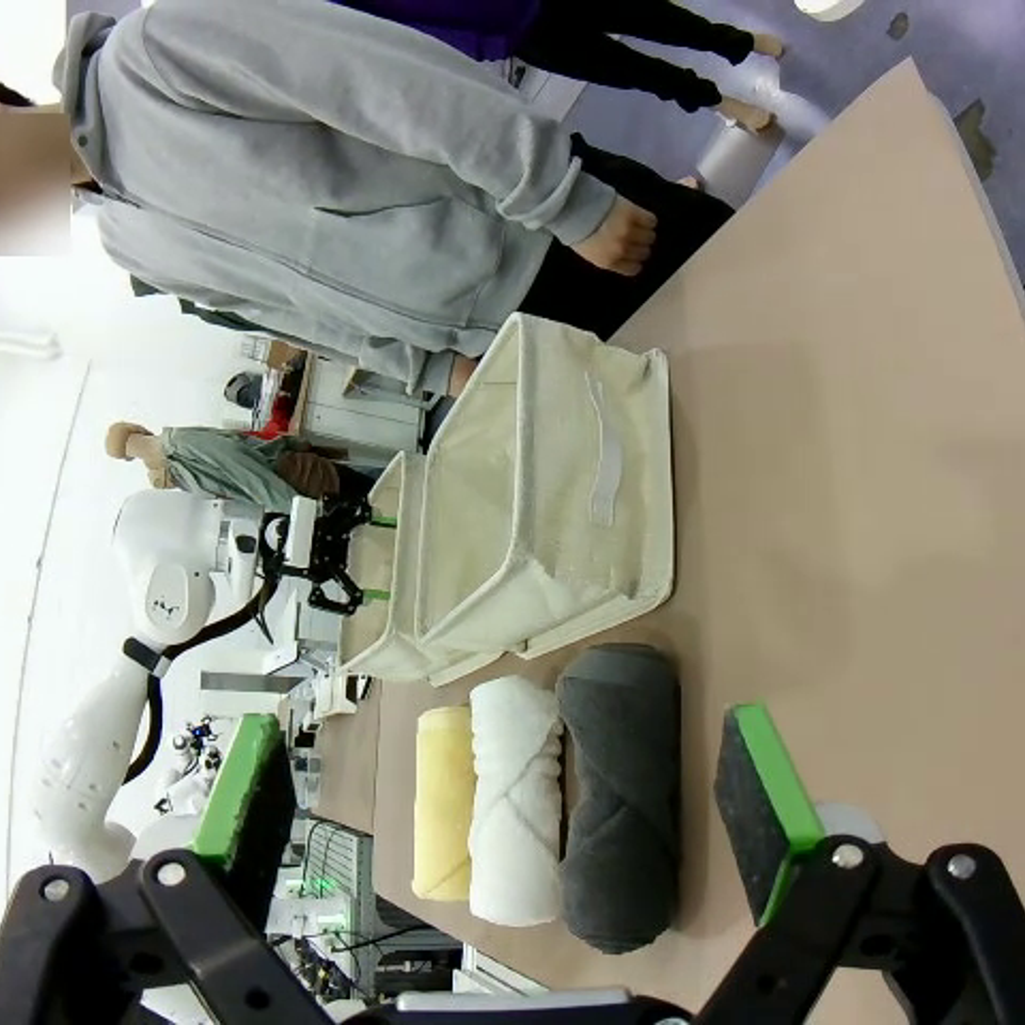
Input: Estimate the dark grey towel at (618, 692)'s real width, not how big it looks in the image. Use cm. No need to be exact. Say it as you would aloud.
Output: Seven centimetres
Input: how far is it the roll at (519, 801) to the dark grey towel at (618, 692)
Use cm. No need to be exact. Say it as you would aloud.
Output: Seventeen centimetres
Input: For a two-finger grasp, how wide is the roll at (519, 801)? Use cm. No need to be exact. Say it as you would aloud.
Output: Seven centimetres
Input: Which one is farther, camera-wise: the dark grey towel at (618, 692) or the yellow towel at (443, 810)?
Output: The yellow towel
